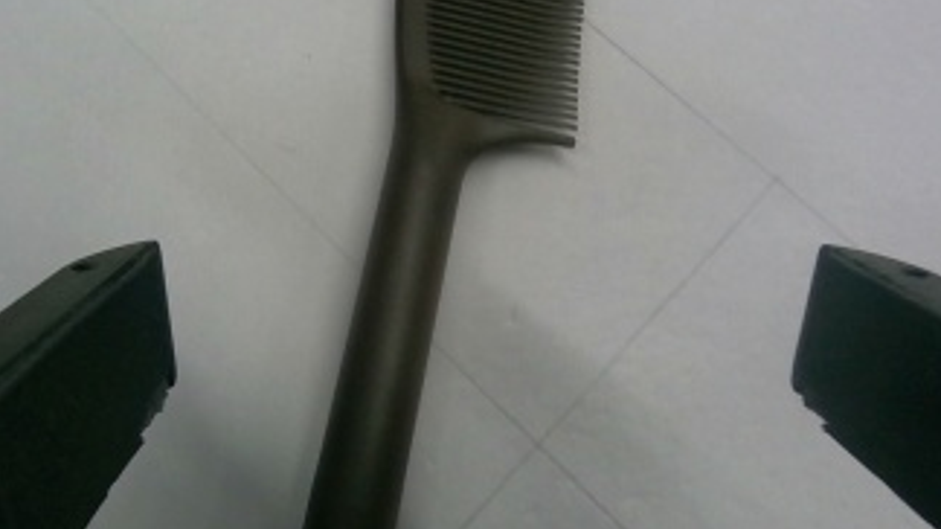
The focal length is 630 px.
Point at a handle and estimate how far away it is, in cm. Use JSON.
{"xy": [367, 449], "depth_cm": 13.3}
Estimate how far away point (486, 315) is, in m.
0.16
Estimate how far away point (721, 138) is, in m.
0.17
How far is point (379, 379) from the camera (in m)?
0.14
